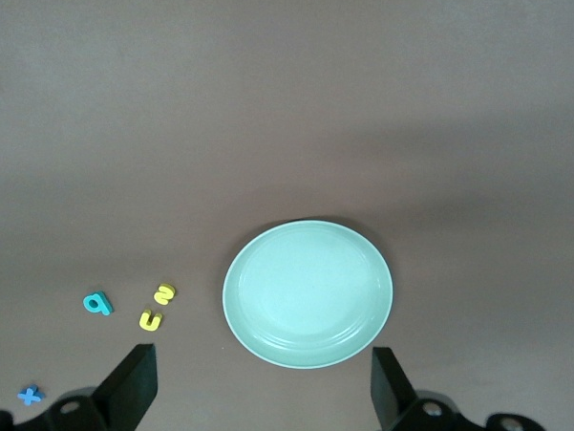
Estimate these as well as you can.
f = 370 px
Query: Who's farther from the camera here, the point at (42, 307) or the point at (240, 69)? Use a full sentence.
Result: Of the point at (42, 307) and the point at (240, 69), the one sitting further away is the point at (42, 307).
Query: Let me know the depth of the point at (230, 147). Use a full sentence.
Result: The distance from the camera to the point at (230, 147) is 39.5 cm.
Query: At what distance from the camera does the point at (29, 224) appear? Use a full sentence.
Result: From the viewpoint of this photo, the point at (29, 224) is 42.1 cm away.
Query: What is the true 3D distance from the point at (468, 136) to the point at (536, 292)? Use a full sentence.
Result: The actual distance between the point at (468, 136) and the point at (536, 292) is close to 22.9 cm.
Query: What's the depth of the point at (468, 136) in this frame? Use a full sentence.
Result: Measured from the camera, the point at (468, 136) is 39.4 cm away.
